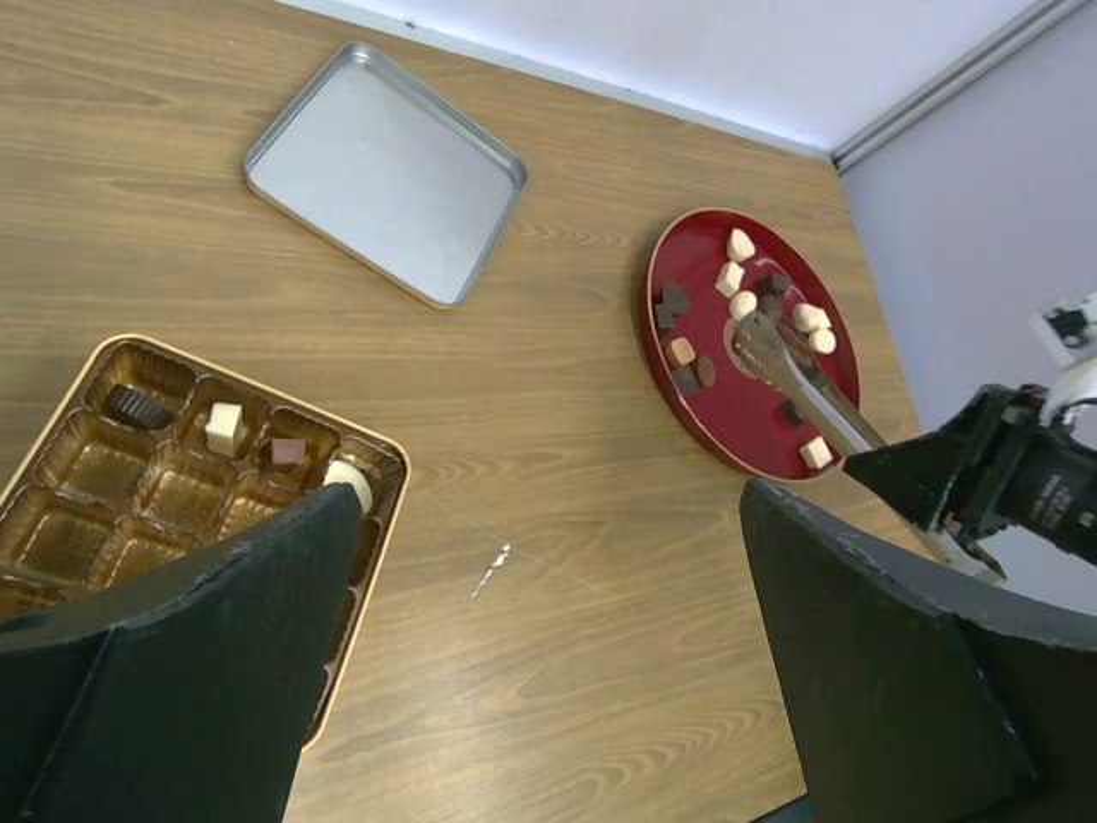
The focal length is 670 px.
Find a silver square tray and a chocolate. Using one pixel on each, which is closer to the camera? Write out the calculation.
Silver square tray: pixel (367, 158), depth ≈ 53.7 cm
Chocolate: pixel (131, 407), depth ≈ 37.2 cm
Depths: 37.2 < 53.7
Closer: chocolate
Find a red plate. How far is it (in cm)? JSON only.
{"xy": [732, 415], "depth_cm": 65.8}
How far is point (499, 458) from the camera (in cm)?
51.5
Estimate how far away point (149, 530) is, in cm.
36.5
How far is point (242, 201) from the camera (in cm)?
47.1
